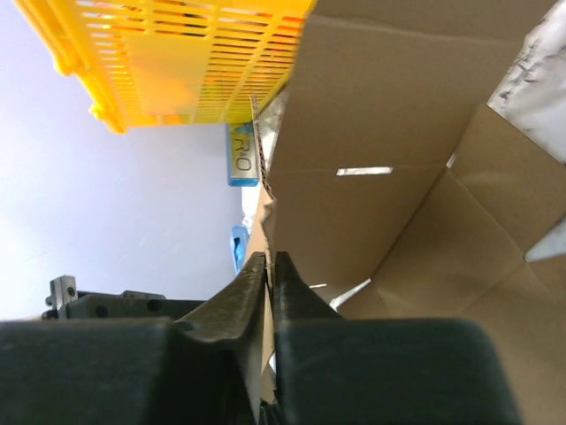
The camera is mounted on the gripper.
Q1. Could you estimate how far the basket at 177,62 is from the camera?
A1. 0.348 metres.

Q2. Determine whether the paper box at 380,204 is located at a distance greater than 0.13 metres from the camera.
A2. Yes.

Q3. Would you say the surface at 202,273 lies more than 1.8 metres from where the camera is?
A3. No.

